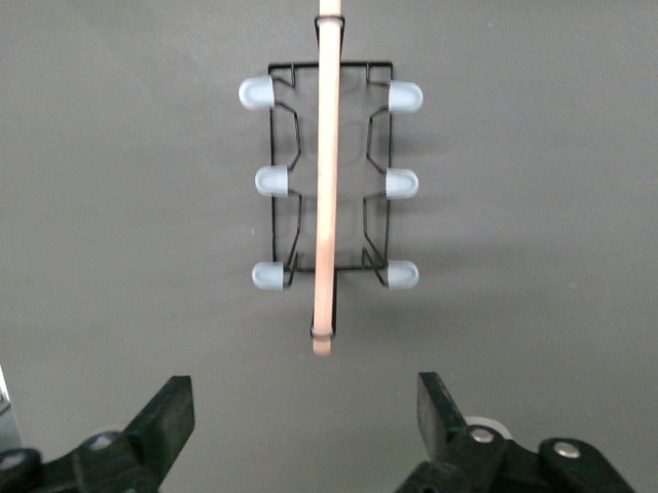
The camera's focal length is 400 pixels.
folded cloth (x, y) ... Can't see any folded cloth
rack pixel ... (272, 182)
